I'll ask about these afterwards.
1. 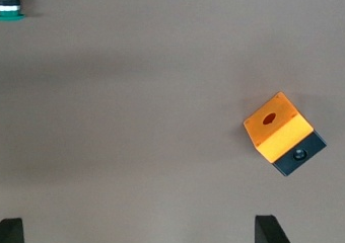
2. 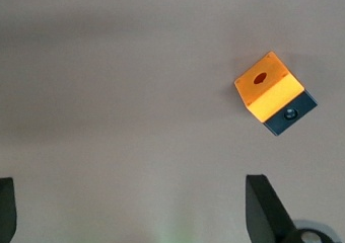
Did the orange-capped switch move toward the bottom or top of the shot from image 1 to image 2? top
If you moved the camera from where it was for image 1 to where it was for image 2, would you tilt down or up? down
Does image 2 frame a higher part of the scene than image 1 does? no
